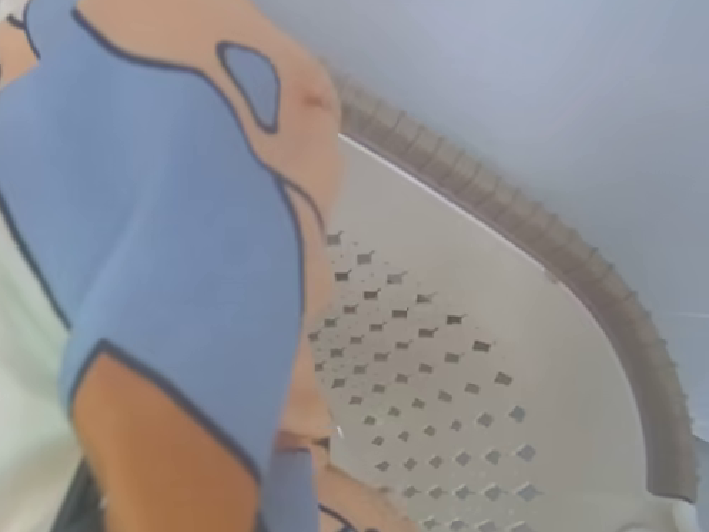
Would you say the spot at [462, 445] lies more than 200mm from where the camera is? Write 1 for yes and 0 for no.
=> 1
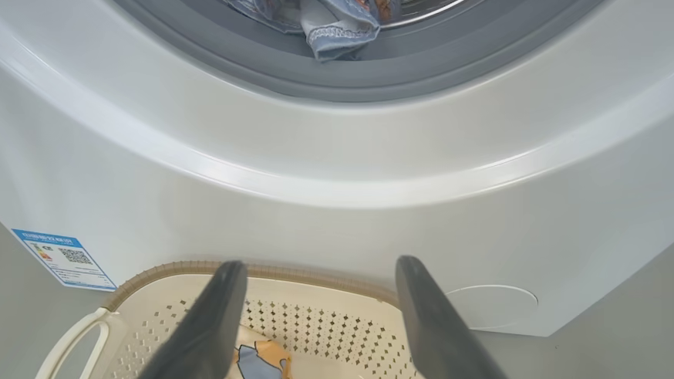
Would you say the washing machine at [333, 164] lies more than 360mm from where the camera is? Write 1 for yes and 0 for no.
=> 0
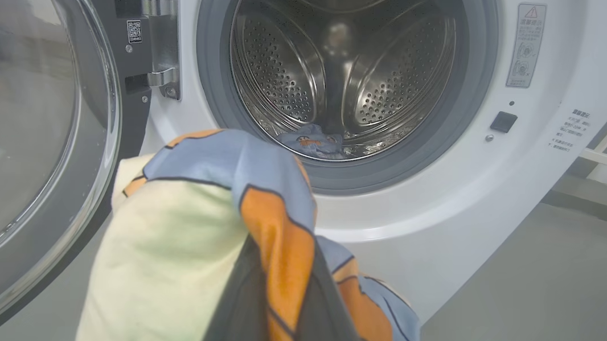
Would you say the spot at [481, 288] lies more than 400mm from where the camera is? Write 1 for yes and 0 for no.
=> 1
